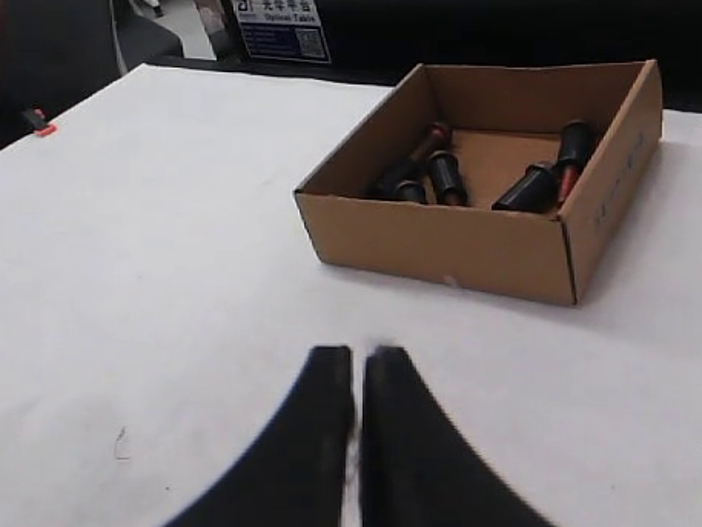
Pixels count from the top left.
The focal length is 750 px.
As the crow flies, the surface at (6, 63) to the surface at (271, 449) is 1.004 m.
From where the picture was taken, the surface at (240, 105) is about 0.633 m away.
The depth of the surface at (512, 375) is 0.330 m.
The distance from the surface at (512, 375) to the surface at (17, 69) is 0.856 m.
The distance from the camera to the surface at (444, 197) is 0.424 m.
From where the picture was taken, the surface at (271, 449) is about 0.090 m away.
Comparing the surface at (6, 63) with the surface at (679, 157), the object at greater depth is the surface at (6, 63).
